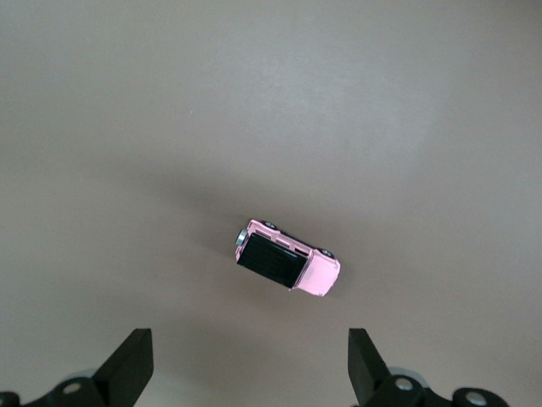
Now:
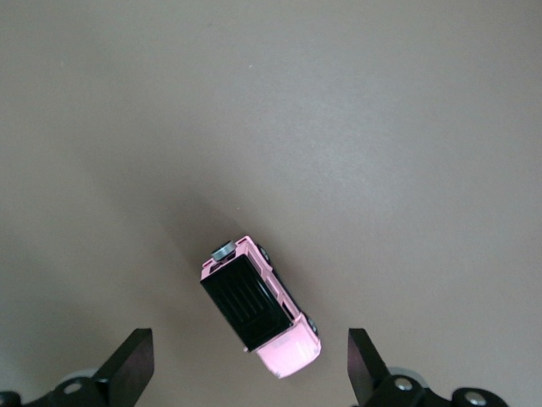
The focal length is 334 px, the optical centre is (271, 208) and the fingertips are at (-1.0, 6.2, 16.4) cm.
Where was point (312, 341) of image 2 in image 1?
[330, 263]
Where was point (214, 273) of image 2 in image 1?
[242, 253]
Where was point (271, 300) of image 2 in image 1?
[285, 251]
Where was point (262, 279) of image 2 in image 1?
[273, 241]
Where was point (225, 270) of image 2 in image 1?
[247, 248]
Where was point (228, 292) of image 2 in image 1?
[256, 260]
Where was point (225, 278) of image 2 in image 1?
[249, 252]
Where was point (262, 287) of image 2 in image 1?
[275, 246]
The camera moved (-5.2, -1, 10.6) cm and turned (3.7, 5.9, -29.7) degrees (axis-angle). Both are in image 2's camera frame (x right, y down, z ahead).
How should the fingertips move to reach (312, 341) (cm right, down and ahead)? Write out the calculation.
In image 1: (330, 263)
Lens distortion: small
With the camera's turn undone = (330, 263) rotated by (-3.7, -5.9, 29.7) degrees = (257, 298)
Parallax in x = 257 - 312 = -55 px
Pixels from centre = 257 - 271 = -14 px
Depth = (focal length · move right - pixels from centre · move ahead) / parallax = (334 · (-5.2) - (-14) · 10.6) / (-55) = (-1736.8 - (-148.4)) / (-55) = -1588.4 / (-55) = 28.9 cm
Right of the camera = (x - centre x) · depth / focal length = (312 - 271) · 28.9 / 334 = 3.5 cm
Down from the camera = (y - centre y) · depth / focal length = (341 - 208) · 28.9 / 334 = 11.5 cm
From the fingertips = (right, down, depth) - fingertips = (3.5, 11.5, 28.9) - (-1.0, 6.2, 16.4) = (4.5, 5.3, 12.5) cm
Between the fingers? no
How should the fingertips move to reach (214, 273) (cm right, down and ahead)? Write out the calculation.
In image 1: (242, 253)
Lens distortion: small
With the camera's turn undone = (242, 253) rotated by (-3.7, -5.9, 29.7) degrees = (183, 245)
Parallax in x = 183 - 214 = -31 px
Pixels from centre = 183 - 271 = -88 px
Depth = (focal length · move right - pixels from centre · move ahead) / parallax = (334 · (-5.2) - (-88) · 10.6) / (-31) = (-1736.8 - (-932.8)) / (-31) = -804 / (-31) = 25.9 cm
Right of the camera = (x - centre x) · depth / focal length = (214 - 271) · 25.9 / 334 = -4.4 cm
Down from the camera = (y - centre y) · depth / focal length = (273 - 208) · 25.9 / 334 = 5.0 cm
From the fingertips = (right, down, depth) - fingertips = (-4.4, 5.0, 25.9) - (-1.0, 6.2, 16.4) = (-3.4, -1.2, 9.5) cm
Between the fingers? no
